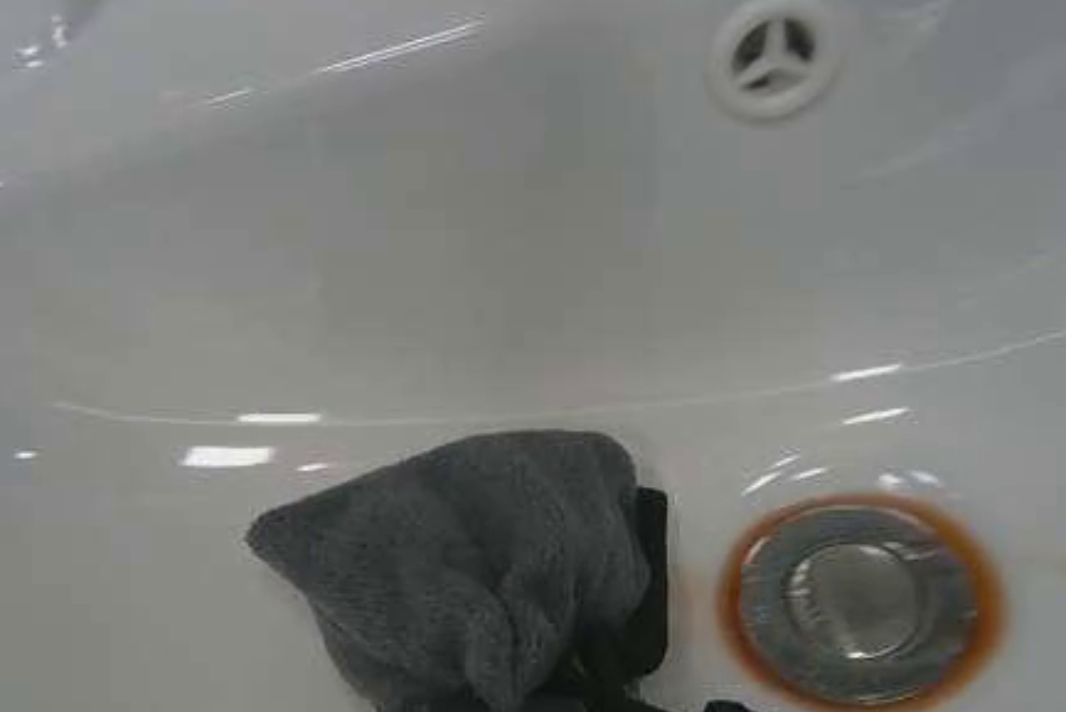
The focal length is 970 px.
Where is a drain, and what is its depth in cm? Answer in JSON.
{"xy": [774, 52], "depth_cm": 21.4}
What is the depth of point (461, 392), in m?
0.279
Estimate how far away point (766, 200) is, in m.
0.236
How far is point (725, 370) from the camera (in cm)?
26.3
